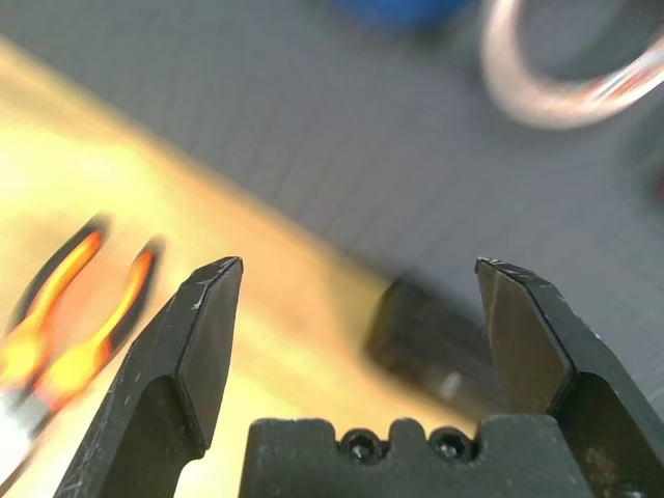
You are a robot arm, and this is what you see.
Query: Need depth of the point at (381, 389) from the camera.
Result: About 27.4 cm.
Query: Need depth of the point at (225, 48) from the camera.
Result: About 25.2 cm.
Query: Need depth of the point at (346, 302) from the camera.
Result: About 30.8 cm.
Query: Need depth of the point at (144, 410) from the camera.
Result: About 7.2 cm.
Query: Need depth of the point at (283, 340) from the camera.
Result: About 26.5 cm.
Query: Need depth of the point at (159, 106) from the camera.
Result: About 29.2 cm.
